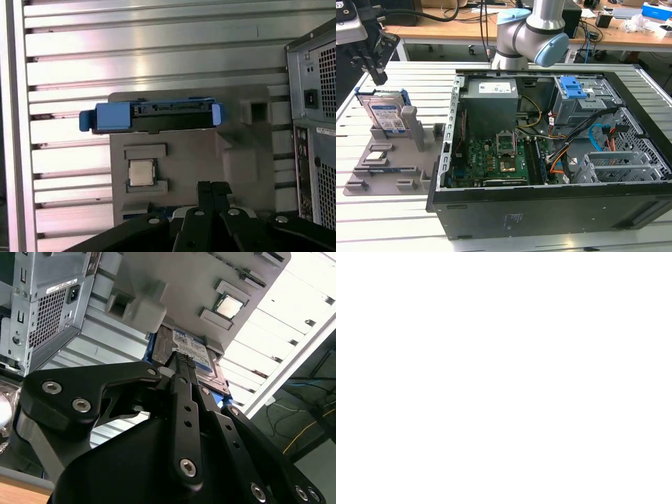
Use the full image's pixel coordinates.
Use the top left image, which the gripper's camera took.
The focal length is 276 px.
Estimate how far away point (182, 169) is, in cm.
36.6
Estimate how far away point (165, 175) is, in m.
0.365
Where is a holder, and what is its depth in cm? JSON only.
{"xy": [244, 154], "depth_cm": 37.1}
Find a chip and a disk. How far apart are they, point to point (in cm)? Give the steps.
Chip: at (140, 172), depth: about 35.7 cm
Disk: at (151, 115), depth: about 22.2 cm
Difference across the image: about 9.4 cm
Depth difference = 35.7 - 22.2 = 13.5 cm
Distance = sqrt(difference across the image^2 + depth difference^2) = sqrt(9.4^2 + 13.5^2) = 16.5 cm
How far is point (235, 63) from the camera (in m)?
0.383
